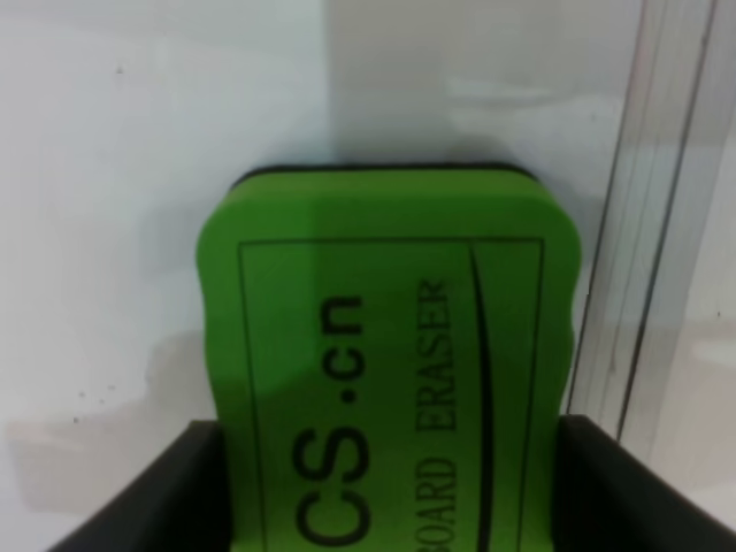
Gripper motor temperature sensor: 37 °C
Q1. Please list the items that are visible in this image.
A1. The image shows a green board eraser, two dark gripper fingertips, a pale surface and a pale strip with a dark line along it.

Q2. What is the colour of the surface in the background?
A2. The surface is a whitish grey.

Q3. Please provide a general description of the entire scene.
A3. A green board eraser with dark printed lettering is positioned between two dark, blurred gripper fingers. Behind it is a pale surface with a few small dark specks, and a light strip with a dark line runs along the right side.

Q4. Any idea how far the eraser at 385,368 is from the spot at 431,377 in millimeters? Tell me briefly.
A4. It's about 7 mm.

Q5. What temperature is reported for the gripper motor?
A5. 37 °C

